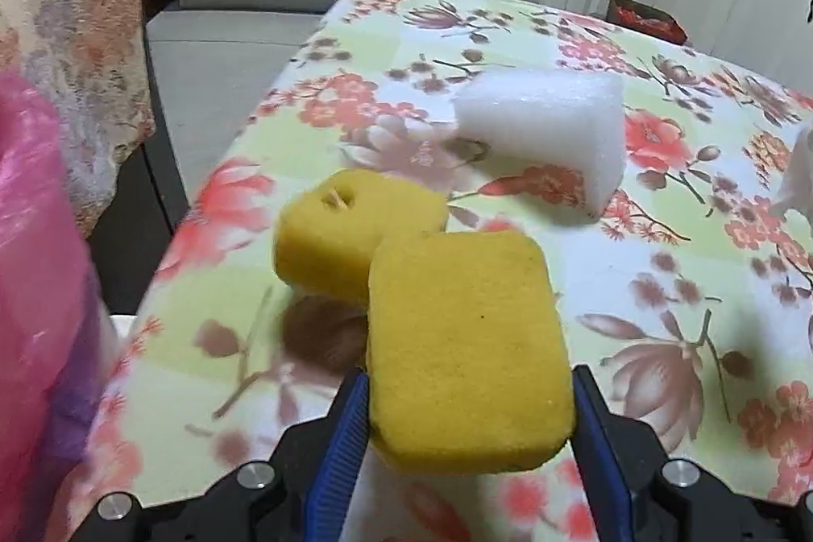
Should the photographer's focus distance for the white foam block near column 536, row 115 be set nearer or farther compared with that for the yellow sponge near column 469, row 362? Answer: farther
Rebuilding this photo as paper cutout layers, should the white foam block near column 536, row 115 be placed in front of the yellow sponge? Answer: no
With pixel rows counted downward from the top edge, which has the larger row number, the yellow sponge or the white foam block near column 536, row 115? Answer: the yellow sponge
